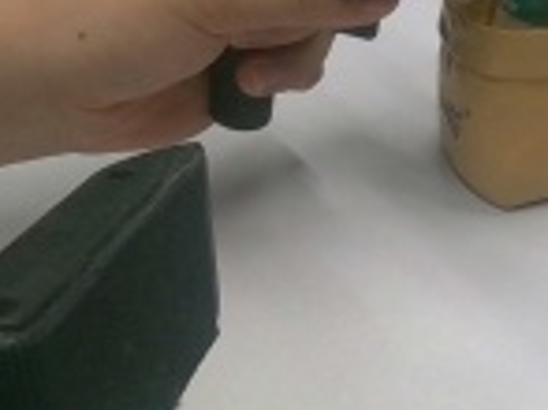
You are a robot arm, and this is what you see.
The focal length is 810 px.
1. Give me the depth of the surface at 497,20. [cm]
I'd say 29.4 centimetres.
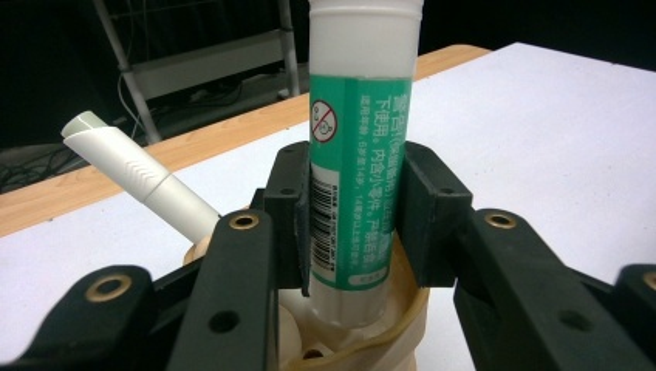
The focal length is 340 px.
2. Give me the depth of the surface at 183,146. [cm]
I'd say 34.8 centimetres.
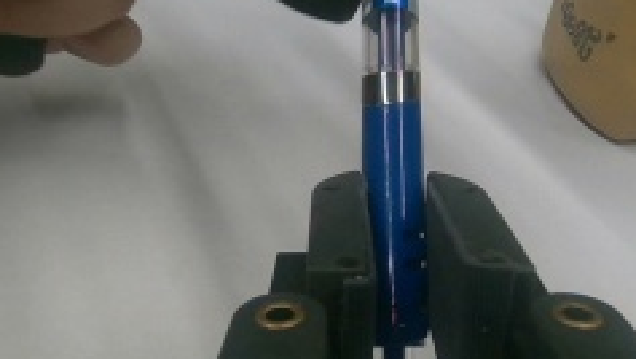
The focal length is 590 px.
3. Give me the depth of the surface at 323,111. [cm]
I'd say 23.5 centimetres.
